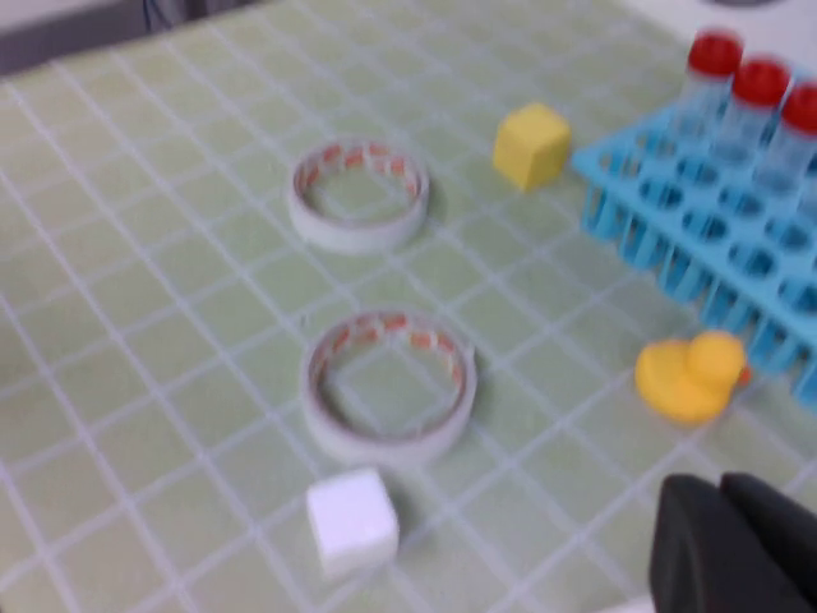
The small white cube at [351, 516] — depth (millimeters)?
363mm
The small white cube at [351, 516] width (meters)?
0.040m
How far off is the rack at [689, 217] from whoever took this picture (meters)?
0.489m
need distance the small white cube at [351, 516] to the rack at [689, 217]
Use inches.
11.3in
